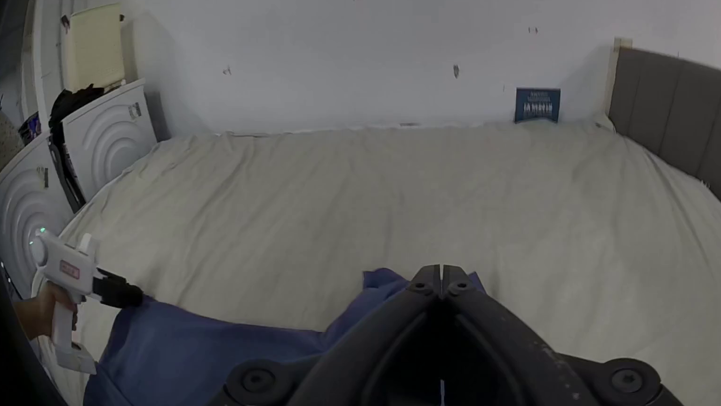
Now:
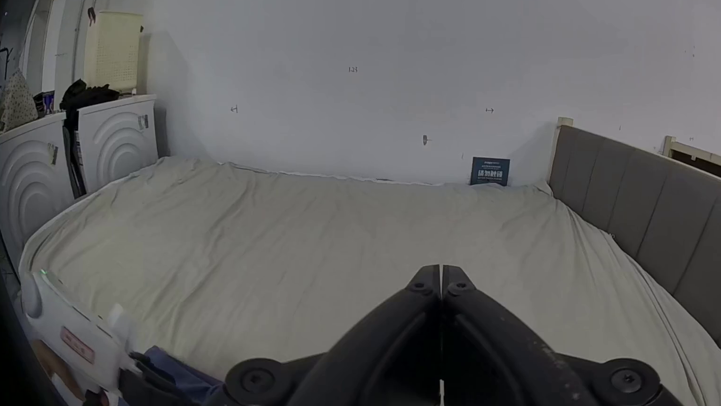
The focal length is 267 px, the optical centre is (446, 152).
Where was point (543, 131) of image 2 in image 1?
[596, 55]
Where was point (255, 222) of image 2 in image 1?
[246, 203]
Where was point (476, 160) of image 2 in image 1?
[520, 92]
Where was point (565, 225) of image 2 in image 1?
[646, 170]
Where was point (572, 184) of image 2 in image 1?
[642, 118]
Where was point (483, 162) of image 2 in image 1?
[528, 94]
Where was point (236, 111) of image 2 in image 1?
[229, 73]
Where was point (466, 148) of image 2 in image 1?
[507, 79]
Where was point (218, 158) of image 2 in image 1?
[218, 130]
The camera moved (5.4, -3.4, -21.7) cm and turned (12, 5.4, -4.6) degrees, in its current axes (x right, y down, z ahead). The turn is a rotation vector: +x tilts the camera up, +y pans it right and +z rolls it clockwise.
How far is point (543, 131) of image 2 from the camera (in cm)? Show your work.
Same point in image 1: (596, 55)
Lens distortion: too large to triangulate
Estimated depth ≈ 120.5 cm
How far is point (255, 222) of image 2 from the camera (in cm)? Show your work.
Same point in image 1: (246, 203)
Lens distortion: too large to triangulate
Estimated depth ≈ 60.6 cm
